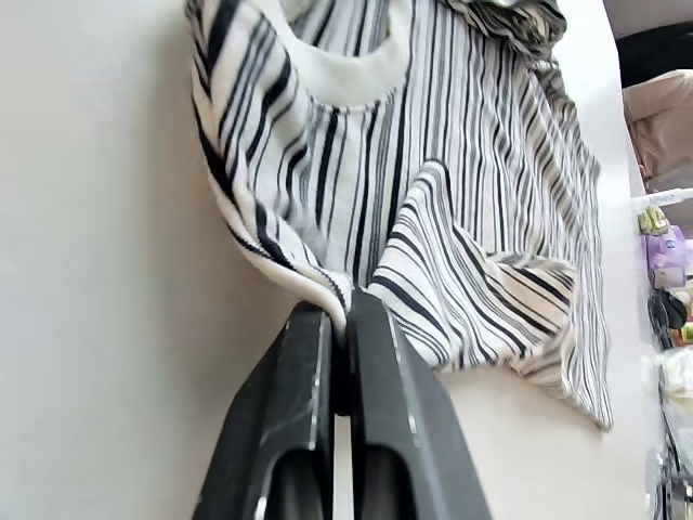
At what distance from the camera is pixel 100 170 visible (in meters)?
0.080

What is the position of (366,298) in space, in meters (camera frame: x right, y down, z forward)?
(0.006, 0.005, 0.080)

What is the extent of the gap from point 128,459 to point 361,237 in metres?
0.098

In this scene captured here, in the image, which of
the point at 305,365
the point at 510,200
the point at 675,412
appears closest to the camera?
the point at 305,365

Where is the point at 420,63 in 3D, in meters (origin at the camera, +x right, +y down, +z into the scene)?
(0.041, -0.116, 0.177)

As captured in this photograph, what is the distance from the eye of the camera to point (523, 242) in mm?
242

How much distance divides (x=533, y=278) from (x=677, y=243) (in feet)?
2.825

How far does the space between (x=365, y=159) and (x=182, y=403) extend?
0.112 m

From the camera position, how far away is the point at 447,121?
19.2 cm

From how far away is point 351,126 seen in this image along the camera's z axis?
0.138m

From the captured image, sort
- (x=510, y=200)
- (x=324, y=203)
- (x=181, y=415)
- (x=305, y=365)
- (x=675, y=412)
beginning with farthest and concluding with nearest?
(x=675, y=412), (x=510, y=200), (x=324, y=203), (x=181, y=415), (x=305, y=365)

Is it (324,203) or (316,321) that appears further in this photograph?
(324,203)

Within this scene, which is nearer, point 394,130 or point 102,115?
point 102,115

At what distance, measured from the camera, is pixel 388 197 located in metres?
0.145

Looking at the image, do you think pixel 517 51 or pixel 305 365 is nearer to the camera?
pixel 305 365

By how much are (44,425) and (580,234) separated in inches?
16.11

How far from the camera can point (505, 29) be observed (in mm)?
237

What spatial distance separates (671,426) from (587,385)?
2.242 feet

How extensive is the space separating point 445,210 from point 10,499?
184 mm

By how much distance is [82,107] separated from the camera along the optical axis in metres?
0.079

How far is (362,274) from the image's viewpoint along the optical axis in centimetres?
12.7

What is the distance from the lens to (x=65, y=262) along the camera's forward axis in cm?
7.4

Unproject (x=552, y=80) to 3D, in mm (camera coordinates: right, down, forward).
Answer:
(186, -177, 292)
